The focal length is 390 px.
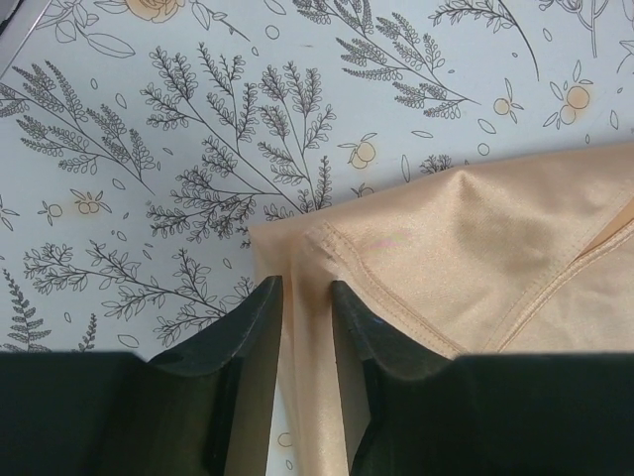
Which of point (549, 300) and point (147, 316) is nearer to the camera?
point (147, 316)

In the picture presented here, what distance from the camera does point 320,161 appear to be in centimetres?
18.5

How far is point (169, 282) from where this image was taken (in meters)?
0.18

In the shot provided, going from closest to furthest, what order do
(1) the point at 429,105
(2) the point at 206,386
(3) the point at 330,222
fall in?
1. (2) the point at 206,386
2. (3) the point at 330,222
3. (1) the point at 429,105

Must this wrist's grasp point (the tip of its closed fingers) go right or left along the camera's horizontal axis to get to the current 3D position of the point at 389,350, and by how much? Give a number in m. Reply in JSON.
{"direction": "right", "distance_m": 0.018}

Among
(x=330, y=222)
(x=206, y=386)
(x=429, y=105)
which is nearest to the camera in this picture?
(x=206, y=386)

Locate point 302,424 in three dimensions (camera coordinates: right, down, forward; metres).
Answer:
(-0.003, 0.088, 0.187)

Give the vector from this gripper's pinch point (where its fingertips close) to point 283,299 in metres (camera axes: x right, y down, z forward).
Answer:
(-0.010, 0.007, 0.020)

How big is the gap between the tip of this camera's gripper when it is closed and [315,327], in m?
0.03

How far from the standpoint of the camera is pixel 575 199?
0.590ft

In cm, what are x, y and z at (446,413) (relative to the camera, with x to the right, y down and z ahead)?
(1.3, 1.6, 3.6)

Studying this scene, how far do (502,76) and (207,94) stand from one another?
0.471 ft

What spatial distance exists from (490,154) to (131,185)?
0.574 feet

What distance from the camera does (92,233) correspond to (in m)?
0.18

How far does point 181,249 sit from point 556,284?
0.19 metres

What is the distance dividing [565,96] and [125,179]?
0.22 metres

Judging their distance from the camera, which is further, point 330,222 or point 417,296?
point 417,296

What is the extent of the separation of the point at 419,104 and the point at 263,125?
3.00 inches

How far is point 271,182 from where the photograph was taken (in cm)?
18.4

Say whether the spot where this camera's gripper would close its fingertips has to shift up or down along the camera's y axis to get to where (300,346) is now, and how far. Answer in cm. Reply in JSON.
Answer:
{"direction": "down", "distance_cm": 2.8}

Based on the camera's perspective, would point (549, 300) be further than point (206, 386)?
Yes

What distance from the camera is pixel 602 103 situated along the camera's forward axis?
19.9 centimetres

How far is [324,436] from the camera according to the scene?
0.593 feet

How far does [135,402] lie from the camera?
0.03 m

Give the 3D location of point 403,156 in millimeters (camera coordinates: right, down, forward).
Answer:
(46, -42, 190)

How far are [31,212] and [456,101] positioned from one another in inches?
8.11

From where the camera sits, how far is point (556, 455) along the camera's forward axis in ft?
0.10
